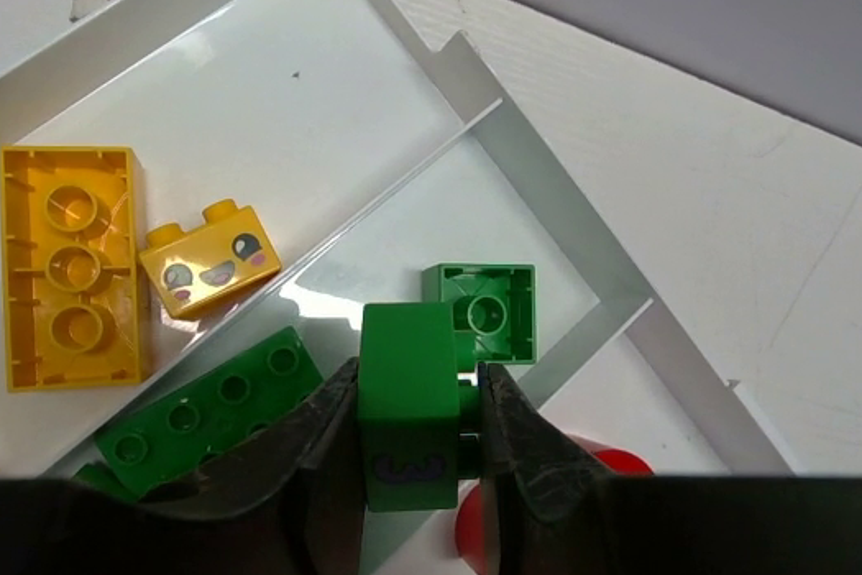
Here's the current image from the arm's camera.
<question>Should a person facing the camera turn right to look at the tray at [261, 76]?</question>
<answer>yes</answer>
<question>Swiping the small green studded plastic brick at [207, 416] away from the gripper: right or left, from the camera's view?</question>
<answer>left</answer>
